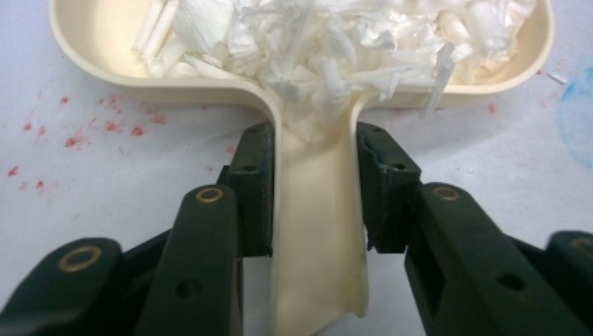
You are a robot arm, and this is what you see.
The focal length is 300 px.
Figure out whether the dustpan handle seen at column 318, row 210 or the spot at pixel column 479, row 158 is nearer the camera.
Measured from the camera, the closer of the spot at pixel column 479, row 158 and the dustpan handle seen at column 318, row 210 is the dustpan handle seen at column 318, row 210.

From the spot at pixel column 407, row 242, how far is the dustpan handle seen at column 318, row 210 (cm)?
distance from the spot at pixel column 407, row 242 to the dustpan handle seen at column 318, row 210 is roughly 3 cm

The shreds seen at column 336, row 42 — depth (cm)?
Looking through the camera, the shreds seen at column 336, row 42 is about 9 cm away.

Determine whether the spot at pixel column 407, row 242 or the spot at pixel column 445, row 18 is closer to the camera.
Of the spot at pixel column 407, row 242 and the spot at pixel column 445, row 18, the shallower in depth is the spot at pixel column 407, row 242.

